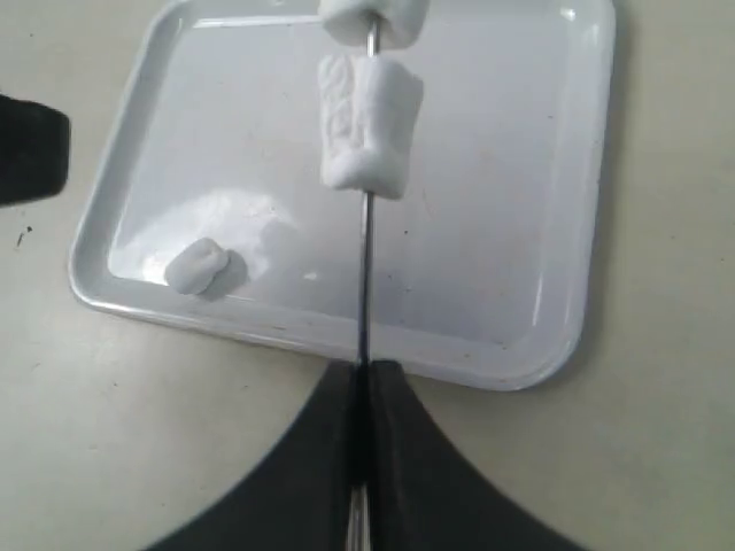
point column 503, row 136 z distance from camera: 10.1 in.
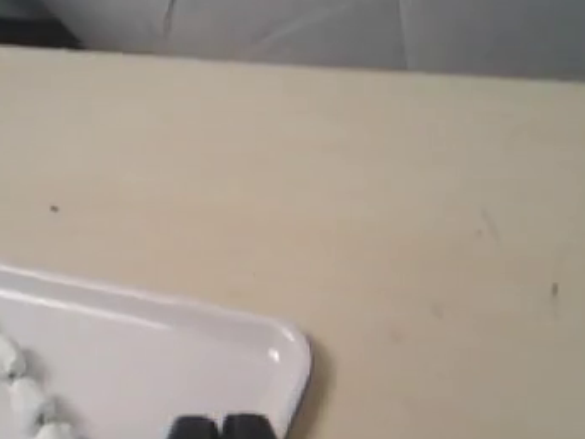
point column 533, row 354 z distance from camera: 16.1 in.
